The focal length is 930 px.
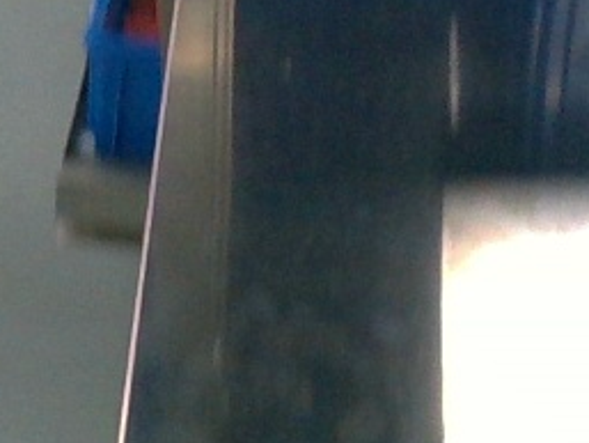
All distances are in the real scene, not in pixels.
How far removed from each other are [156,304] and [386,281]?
0.084 metres

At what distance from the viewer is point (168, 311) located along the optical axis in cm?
32.4

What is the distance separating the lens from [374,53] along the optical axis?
1.501 ft

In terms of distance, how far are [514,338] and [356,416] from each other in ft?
0.222

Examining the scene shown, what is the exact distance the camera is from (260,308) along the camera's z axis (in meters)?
0.329

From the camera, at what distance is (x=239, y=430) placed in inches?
11.45

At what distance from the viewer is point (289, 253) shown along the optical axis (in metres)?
0.351

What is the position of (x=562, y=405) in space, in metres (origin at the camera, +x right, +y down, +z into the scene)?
(0.087, 0.060, 0.308)

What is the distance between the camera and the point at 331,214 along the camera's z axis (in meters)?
0.368

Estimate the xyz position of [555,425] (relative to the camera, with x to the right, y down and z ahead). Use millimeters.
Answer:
(83, 65, 302)

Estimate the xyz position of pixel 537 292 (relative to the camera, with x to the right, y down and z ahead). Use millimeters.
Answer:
(89, 26, 345)

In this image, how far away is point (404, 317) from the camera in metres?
0.331

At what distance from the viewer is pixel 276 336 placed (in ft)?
1.050

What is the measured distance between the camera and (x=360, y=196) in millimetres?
378
